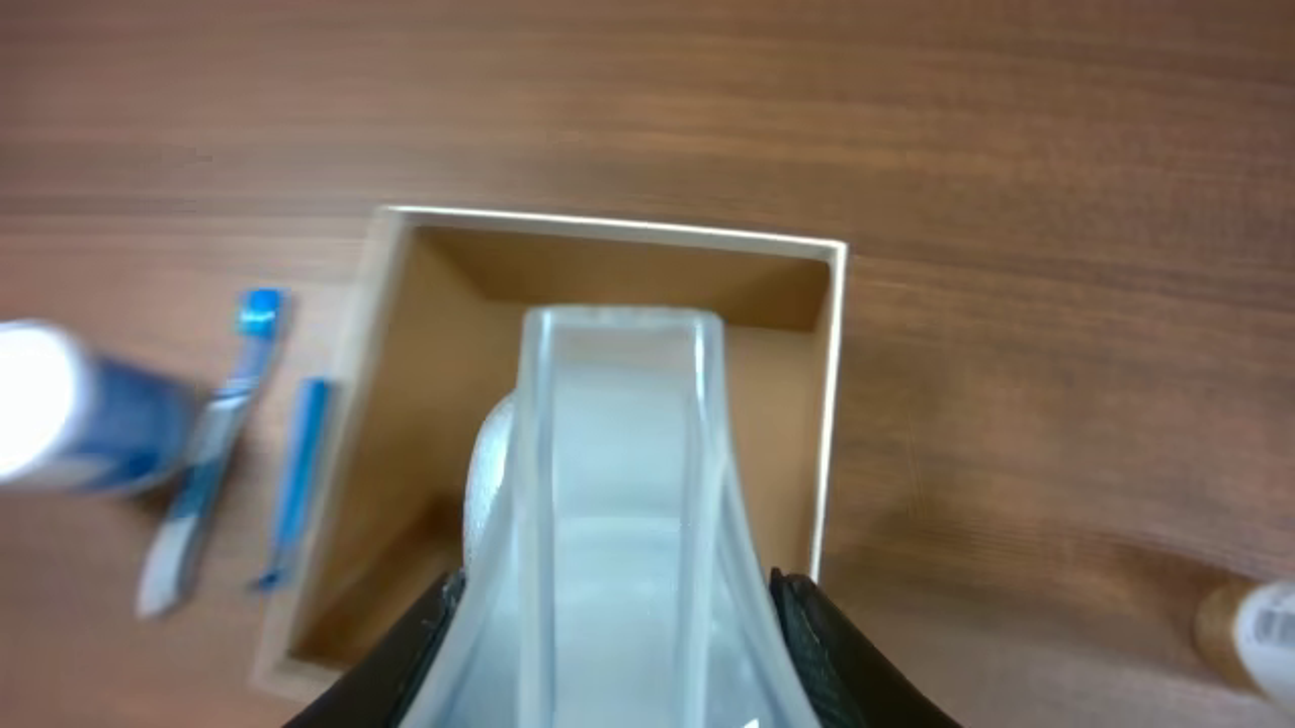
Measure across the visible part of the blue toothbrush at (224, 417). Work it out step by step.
Real size ≈ 18.8 cm
Endpoints: (153, 615), (270, 290)
Size in pixels = √((270 − 153)² + (615 − 290)²) = 345 px
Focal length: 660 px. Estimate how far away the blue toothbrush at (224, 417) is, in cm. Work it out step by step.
Distance = focal length × real size ÷ size in pixels = 660 × 18.8 ÷ 345 = 36.0 cm
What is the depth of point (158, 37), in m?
0.465
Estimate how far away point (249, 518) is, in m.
0.355
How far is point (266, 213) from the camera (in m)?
0.409
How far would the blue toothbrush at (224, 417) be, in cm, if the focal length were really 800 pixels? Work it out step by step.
Distance = focal length × real size ÷ size in pixels = 800 × 18.8 ÷ 345 = 43.6 cm
